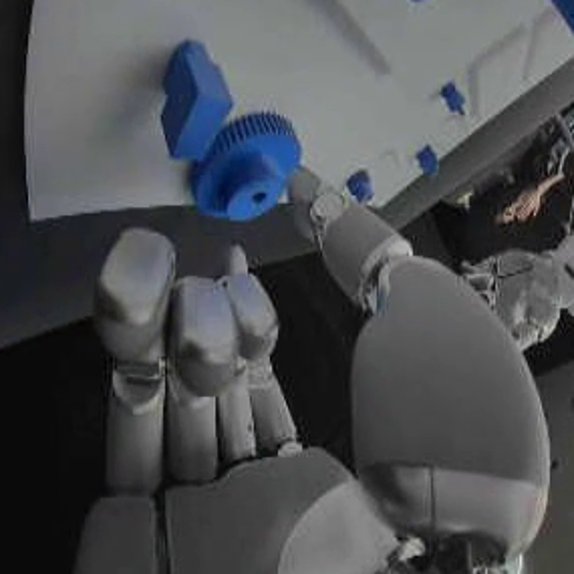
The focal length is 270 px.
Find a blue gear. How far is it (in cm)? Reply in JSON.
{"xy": [250, 160], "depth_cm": 11.8}
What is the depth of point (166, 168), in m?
0.112
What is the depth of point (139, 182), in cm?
11.0
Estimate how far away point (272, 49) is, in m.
0.086
